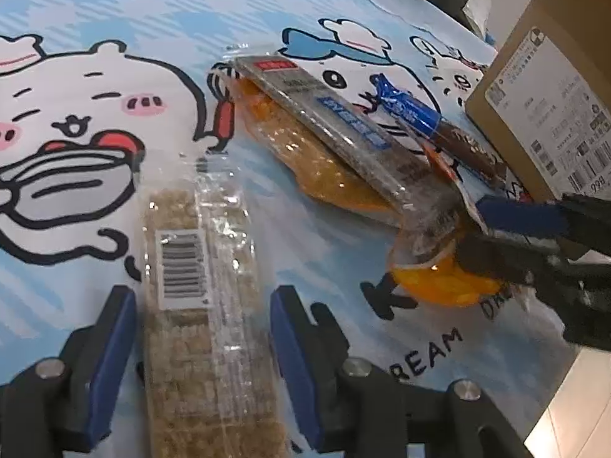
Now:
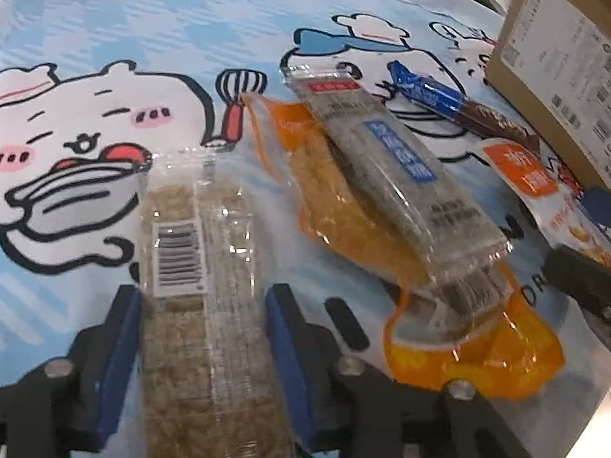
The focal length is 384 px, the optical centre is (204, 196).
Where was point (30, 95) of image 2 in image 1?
[15, 68]
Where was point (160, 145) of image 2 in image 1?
[153, 136]
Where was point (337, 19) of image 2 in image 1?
[323, 22]
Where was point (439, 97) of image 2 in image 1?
[418, 115]
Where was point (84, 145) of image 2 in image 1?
[73, 128]
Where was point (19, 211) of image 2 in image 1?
[6, 194]
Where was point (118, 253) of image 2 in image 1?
[113, 246]
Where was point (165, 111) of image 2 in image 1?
[157, 100]
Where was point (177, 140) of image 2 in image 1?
[170, 133]
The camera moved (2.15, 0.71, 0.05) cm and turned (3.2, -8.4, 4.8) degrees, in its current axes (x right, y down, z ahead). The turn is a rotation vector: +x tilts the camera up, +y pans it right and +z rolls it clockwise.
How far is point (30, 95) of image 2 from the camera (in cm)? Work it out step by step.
Match in image 1: (15, 68)
Lens distortion: too large to triangulate
Estimated depth ≈ 21.6 cm
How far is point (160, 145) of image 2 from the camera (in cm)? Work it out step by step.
Match in image 1: (153, 136)
Lens distortion: small
Without the rotation = (153, 136) rotated by (-3.2, 8.4, -4.8) degrees = (206, 160)
Shift in x = 206 - 160 = 46 px
Pixels from centre = 206 - 204 = 2 px
Depth = (focal length · move right - pixels from centre · move ahead) / shift = (384 · 2.15 - 2 · 0.05) / 46 = (825.6 - 0.1) / 46 = 825.5 / 46 = 17.9 cm
